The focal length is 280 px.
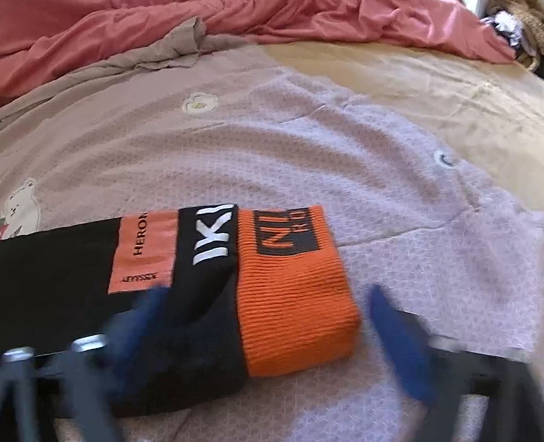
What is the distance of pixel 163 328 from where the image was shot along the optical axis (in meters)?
0.112

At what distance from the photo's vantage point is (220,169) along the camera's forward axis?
182 millimetres

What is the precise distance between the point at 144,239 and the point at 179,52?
32.6cm

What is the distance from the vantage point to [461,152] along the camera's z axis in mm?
188

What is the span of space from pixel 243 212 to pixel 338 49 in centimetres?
32.1

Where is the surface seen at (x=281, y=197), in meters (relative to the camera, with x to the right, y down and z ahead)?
(0.005, -0.014, 0.165)

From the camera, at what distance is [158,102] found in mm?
243

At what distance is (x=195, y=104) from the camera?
0.238 meters

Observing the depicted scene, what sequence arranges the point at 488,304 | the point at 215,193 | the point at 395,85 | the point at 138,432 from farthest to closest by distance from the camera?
the point at 395,85 > the point at 215,193 > the point at 488,304 > the point at 138,432

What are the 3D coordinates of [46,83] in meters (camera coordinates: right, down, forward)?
(-0.350, -0.209, 0.286)

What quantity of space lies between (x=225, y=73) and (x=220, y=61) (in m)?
0.053

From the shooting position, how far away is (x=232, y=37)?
1.136 ft

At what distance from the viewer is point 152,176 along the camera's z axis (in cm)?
18.3

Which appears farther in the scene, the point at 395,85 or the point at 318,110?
the point at 395,85

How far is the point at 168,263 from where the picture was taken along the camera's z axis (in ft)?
0.441

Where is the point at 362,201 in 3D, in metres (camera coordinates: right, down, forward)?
(0.052, -0.011, 0.156)

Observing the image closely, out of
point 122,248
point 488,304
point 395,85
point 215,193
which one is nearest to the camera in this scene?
point 488,304

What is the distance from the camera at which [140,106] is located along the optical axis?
23.7 centimetres

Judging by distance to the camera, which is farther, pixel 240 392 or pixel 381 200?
pixel 381 200

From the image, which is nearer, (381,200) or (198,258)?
(198,258)

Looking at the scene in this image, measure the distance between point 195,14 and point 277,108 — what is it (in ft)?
0.939

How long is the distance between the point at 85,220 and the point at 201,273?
0.104m

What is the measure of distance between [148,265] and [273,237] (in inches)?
2.63
